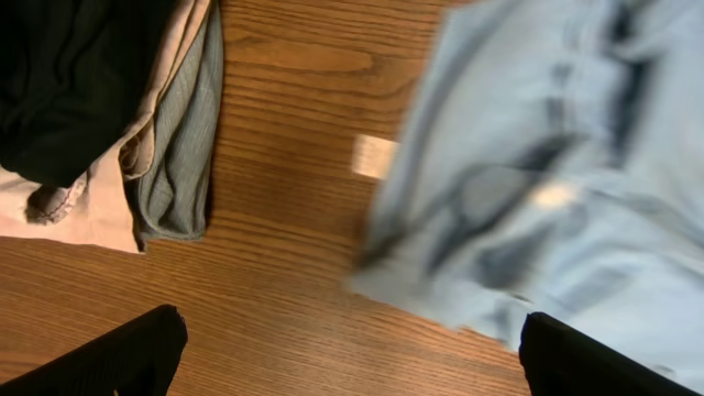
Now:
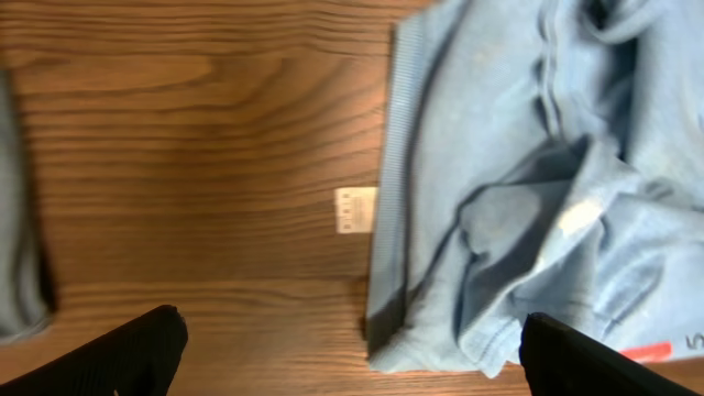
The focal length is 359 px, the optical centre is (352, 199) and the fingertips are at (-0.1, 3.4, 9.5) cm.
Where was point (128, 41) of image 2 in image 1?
[313, 33]
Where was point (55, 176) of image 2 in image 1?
[233, 125]
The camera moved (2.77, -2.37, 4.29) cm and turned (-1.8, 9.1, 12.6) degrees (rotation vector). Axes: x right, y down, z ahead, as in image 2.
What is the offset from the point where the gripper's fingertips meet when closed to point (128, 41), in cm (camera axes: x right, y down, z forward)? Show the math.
In image 1: (313, 33)
Lens distortion: small
Without the rotation = (313, 33) rotated by (1.8, -9.1, -12.6) degrees = (214, 32)
Parallax in x = 214 - 128 = 86 px
Pixels from centre = 214 - 352 = -138 px
Depth = (focal length * move right - pixels from centre * move ahead) / parallax = (359 * 2.77 - (-138) * 4.29) / 86 = (994.43 - (-592.02)) / 86 = 1586.45 / 86 = 18.4 cm
Right of the camera ~ -11.7 cm
Down from the camera ~ -8.3 cm
From the fingertips = (right, down, depth) - fingertips = (-11.7, -8.3, 18.4) - (-0.1, 3.4, 9.5) = (-11.6, -11.7, 8.9) cm
Between the fingers? no
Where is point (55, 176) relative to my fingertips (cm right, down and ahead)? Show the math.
In image 1: (233, 125)
Lens distortion: small
Without the rotation = (233, 125) rotated by (1.8, -9.1, -12.6) degrees = (149, 144)
Parallax in x = 149 - 55 = 94 px
Pixels from centre = 149 - 352 = -203 px
Depth = (focal length * move right - pixels from centre * move ahead) / parallax = (359 * 2.77 - (-203) * 4.29) / 94 = (994.43 - (-870.87)) / 94 = 1865.3 / 94 = 19.8 cm
Right of the camera ~ -16.7 cm
Down from the camera ~ -1.3 cm
From the fingertips = (right, down, depth) - fingertips = (-16.7, -1.3, 19.8) - (-0.1, 3.4, 9.5) = (-16.6, -4.7, 10.3) cm
Between the fingers? no
